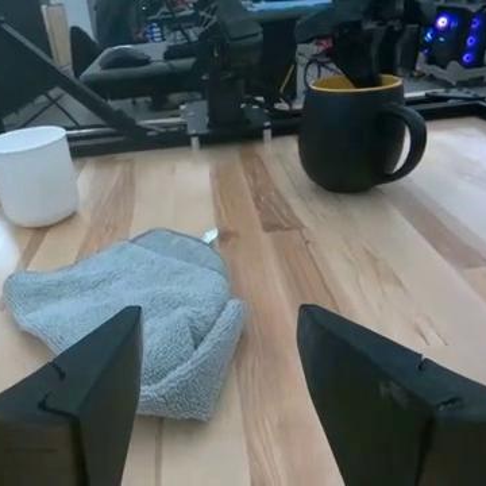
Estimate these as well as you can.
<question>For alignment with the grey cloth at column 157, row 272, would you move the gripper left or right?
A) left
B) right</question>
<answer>A)</answer>
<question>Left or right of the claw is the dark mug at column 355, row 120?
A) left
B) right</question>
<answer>B)</answer>
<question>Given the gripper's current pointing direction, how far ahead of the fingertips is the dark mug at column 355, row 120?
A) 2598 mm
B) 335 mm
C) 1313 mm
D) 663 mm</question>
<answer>B)</answer>
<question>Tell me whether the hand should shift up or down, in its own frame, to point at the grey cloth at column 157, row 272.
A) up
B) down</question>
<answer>B)</answer>
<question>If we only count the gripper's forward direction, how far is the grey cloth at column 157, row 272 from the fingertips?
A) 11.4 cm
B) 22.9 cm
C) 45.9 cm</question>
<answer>B)</answer>
